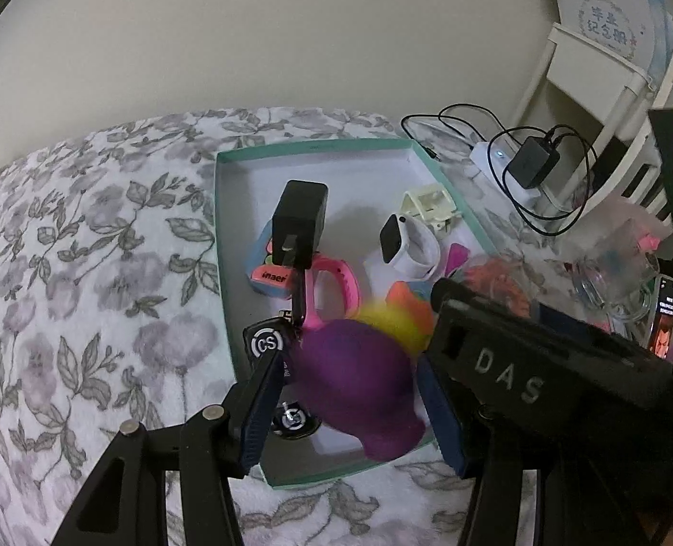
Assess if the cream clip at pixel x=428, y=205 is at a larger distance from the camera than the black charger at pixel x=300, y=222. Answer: yes
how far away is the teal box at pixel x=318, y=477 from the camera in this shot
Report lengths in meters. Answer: 0.140 meters
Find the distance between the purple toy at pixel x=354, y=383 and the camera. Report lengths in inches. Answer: 3.7 inches
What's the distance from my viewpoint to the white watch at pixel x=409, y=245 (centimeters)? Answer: 22.5 centimeters
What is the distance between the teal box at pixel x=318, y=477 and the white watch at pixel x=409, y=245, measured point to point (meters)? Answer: 0.177 meters
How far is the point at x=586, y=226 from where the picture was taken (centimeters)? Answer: 28.8 centimeters
